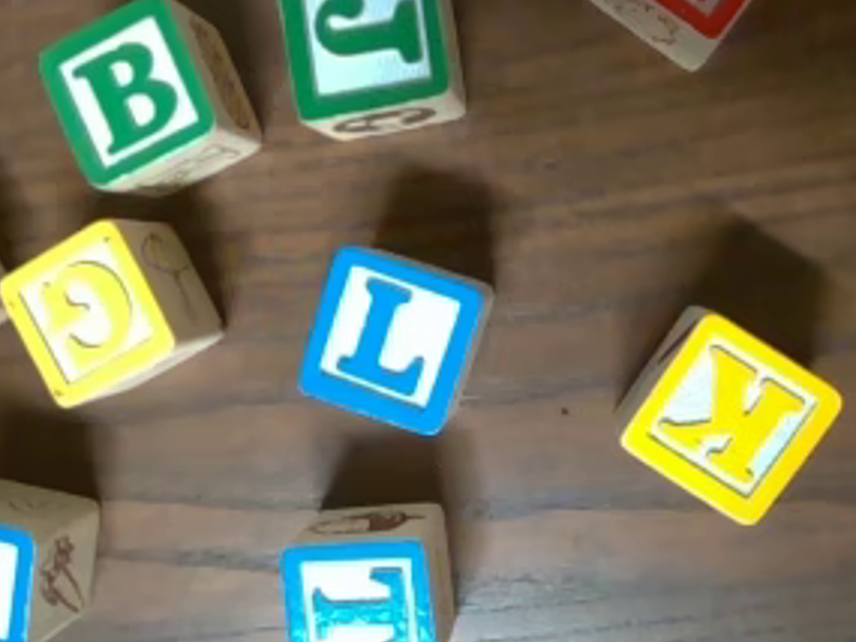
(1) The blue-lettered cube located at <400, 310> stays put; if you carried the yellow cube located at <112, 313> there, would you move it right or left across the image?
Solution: right
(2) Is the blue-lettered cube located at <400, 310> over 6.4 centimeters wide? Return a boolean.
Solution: false
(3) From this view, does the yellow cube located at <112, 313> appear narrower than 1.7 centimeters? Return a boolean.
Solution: false
